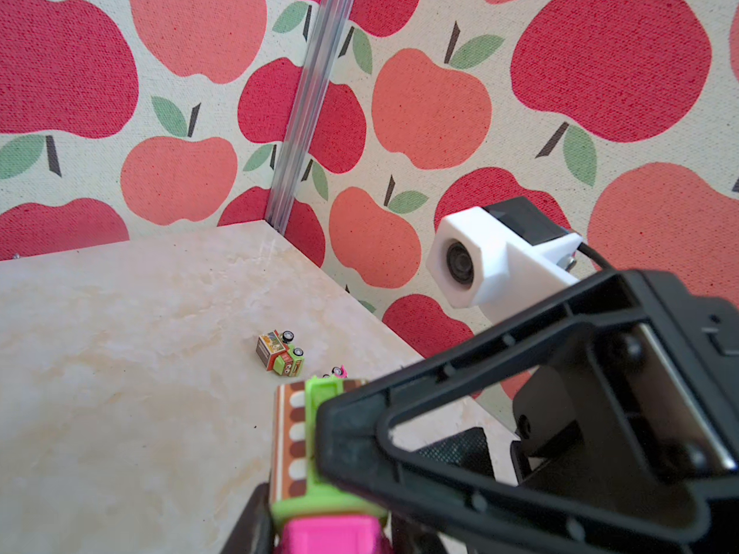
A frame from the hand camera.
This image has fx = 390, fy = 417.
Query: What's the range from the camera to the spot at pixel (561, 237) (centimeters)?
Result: It's 16.7 centimeters away.
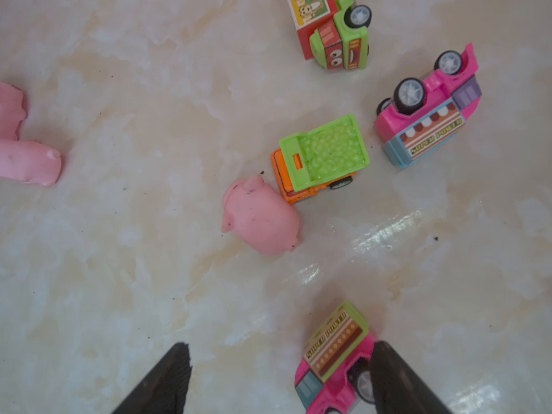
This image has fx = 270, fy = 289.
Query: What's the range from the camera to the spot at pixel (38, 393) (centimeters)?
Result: It's 18.1 centimeters away.
